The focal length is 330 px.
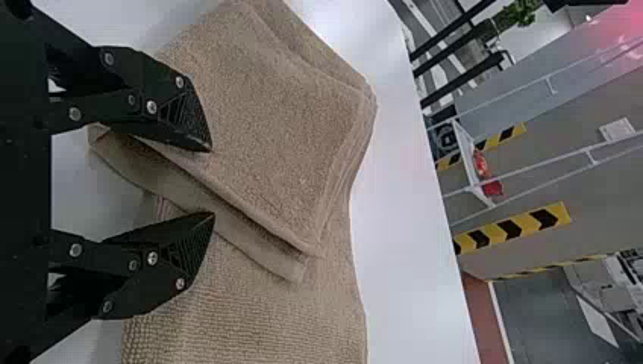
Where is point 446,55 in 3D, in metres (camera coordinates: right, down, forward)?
(0.831, -0.866, 2.266)

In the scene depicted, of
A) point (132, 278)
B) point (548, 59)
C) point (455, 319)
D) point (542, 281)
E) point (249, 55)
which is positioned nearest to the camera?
point (132, 278)

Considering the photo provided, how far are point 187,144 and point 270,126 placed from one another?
0.273 ft

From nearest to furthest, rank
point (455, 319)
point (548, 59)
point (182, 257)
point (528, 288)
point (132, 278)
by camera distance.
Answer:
1. point (132, 278)
2. point (182, 257)
3. point (455, 319)
4. point (548, 59)
5. point (528, 288)

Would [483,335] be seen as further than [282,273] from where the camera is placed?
Yes

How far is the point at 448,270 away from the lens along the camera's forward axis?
16.38 inches

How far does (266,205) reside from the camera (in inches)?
8.66

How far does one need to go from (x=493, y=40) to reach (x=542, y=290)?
847.1cm

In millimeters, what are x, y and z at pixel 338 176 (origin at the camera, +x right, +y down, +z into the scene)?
(11, -3, 281)

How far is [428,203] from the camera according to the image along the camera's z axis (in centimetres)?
45.9

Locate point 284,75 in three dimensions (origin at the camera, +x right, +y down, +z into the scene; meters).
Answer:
(-0.036, -0.090, 0.280)

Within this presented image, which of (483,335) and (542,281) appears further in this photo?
(542,281)

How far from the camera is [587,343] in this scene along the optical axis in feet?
14.624

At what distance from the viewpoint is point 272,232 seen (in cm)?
21.6

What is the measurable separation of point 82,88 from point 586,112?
7.923 ft

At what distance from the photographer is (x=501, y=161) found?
7.089 feet

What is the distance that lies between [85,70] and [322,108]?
18.8 centimetres

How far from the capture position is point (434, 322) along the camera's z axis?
0.344 meters

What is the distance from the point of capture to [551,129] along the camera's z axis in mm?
2008

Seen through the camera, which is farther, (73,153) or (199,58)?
(199,58)

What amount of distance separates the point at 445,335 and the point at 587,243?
227.5cm

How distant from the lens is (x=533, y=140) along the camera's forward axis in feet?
6.779

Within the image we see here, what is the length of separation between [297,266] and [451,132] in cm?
259.2
